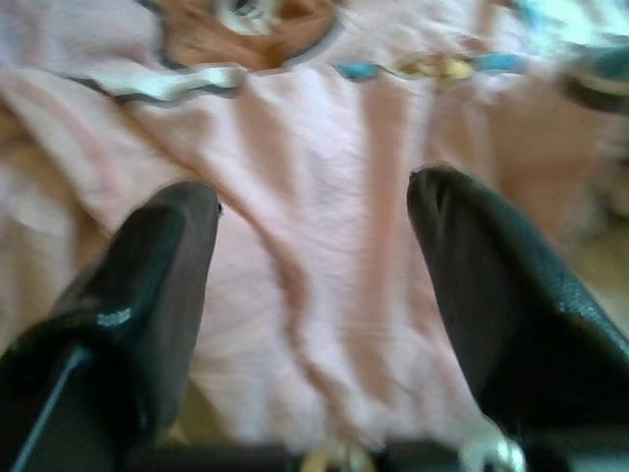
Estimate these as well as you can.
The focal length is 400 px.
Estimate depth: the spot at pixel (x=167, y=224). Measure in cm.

6.9

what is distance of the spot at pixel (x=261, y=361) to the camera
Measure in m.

0.164

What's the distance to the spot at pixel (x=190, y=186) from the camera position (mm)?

90

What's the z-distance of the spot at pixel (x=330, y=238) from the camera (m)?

0.199

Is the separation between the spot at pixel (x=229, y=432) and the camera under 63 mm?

nope

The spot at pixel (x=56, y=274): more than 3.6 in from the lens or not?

yep

